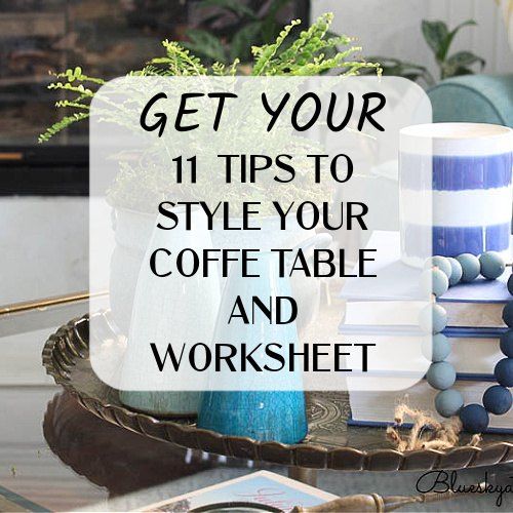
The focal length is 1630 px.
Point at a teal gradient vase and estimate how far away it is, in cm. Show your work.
Position in the image: (168, 324)
Edge pixels: (156, 415), (195, 209)
Apparent size = √((195 - 156)² + (415 - 209)²) = 210 px
Physical size ≈ 17.4 cm
Distance = focal length · physical size / apparent size = 1630 · 17.4 / 210 = 135.1 cm
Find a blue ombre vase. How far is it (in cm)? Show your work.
Position in the image: (251, 386)
Edge pixels: (255, 439), (260, 254)
Apparent size = √((260 - 255)² + (439 - 254)²) = 185 px
Physical size ≈ 14.7 cm
Distance = focal length · physical size / apparent size = 1630 · 14.7 / 185 = 129.5 cm
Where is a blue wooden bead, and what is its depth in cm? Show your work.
Position in the image: (433, 318)
Edge pixels: (427, 332), (438, 305)
Apparent size = √((438 - 427)² + (332 - 305)²) = 29 px
Physical size ≈ 2.4 cm
Distance = focal length · physical size / apparent size = 1630 · 2.4 / 29 = 134.9 cm
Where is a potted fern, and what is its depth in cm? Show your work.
Position in the image: (156, 186)
Edge pixels: (113, 204), (331, 16)
Apparent size = √((331 - 113)² + (204 - 16)²) = 288 px
Physical size ≈ 25.8 cm
Distance = focal length · physical size / apparent size = 1630 · 25.8 / 288 = 146.0 cm
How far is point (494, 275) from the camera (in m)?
1.381
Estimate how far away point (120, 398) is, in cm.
137.6
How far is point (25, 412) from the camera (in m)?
1.454
